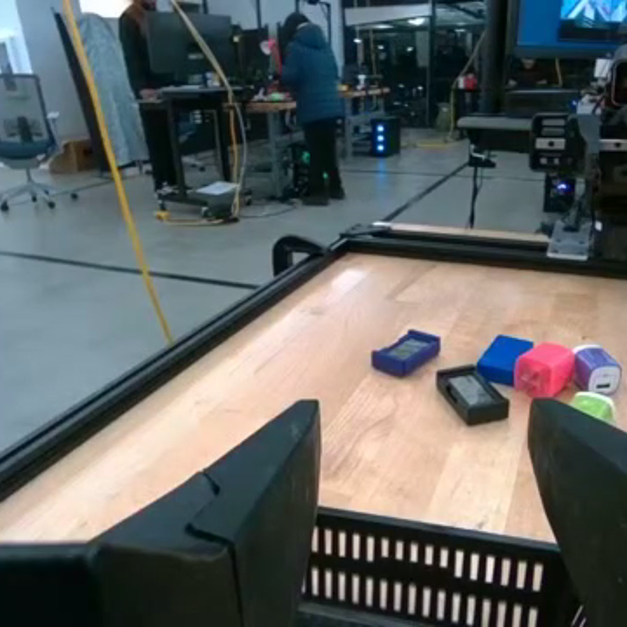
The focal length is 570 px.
the red block seen at (546, 364) L/R of the fingertips:
right
the red block seen at (546, 364) forward separation from the jaw tips along the tool axis (centimetres):
31
